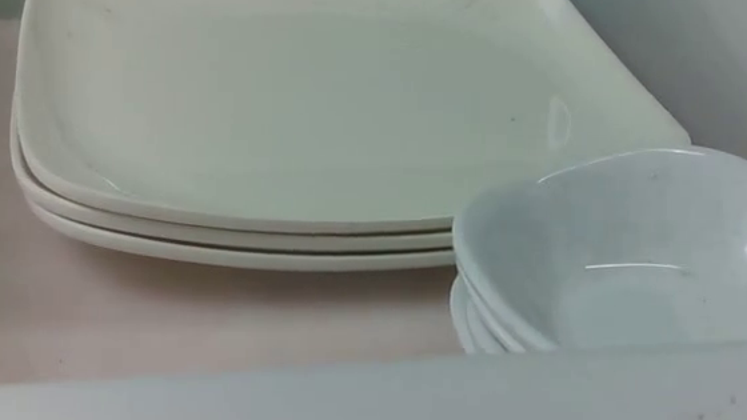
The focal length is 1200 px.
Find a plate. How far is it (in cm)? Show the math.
Pixel: (264, 94)
Endpoints: (16, 88), (646, 90)
Apparent size = sqrt((646 - 16)^2 + (90 - 88)^2) = 630 px
Actual size: about 23.6 cm
Distance from the camera = focal length * actual size / apparent size = 1200 * 23.6 / 630 = 45.0 cm
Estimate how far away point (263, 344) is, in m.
0.380
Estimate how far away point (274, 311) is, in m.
0.395
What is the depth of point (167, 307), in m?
0.393
